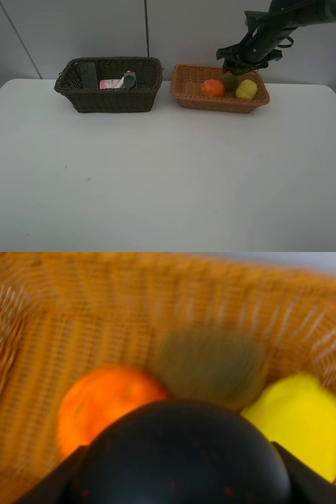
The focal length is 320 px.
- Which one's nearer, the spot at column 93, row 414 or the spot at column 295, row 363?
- It looks like the spot at column 93, row 414 is nearer.
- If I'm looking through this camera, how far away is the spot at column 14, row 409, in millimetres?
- Roughly 267 millimeters from the viewpoint.
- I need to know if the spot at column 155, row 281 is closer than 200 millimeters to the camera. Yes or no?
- No
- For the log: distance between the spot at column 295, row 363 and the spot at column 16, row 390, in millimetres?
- About 235 millimeters apart.
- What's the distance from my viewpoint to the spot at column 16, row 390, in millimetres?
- Looks like 270 millimeters.
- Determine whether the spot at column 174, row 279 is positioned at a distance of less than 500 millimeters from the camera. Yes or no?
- Yes
